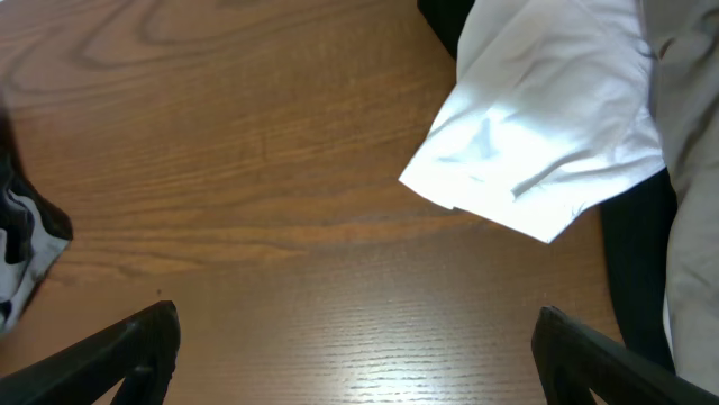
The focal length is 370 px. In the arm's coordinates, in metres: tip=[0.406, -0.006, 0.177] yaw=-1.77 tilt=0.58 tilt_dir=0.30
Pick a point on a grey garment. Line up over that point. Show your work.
Grey garment: pixel (682, 20)
Going straight down, the gripper lands at: (431, 264)
Offset right in the image ~ 0.144 m
Offset up in the image ~ 0.143 m
Image right, in the arm's axes = (cos(yaw), sin(yaw)) = (cos(-1.77), sin(-1.77)) = (-0.198, -0.980)
Image up, in the arm's axes = (-sin(yaw), cos(yaw)) = (0.980, -0.198)
Move = offset right * image right + offset up * image up = 0.144 * (-0.198, -0.980) + 0.143 * (0.980, -0.198) = (0.112, -0.169) m
Goal = tip + move = (0.406, -0.006) + (0.112, -0.169) = (0.518, -0.175) m
Length of the move = sqrt(0.112**2 + (-0.169)**2) = 0.203 m
Lined up to begin with (within 0.02 m)? 0.203 >= 0.02, so no
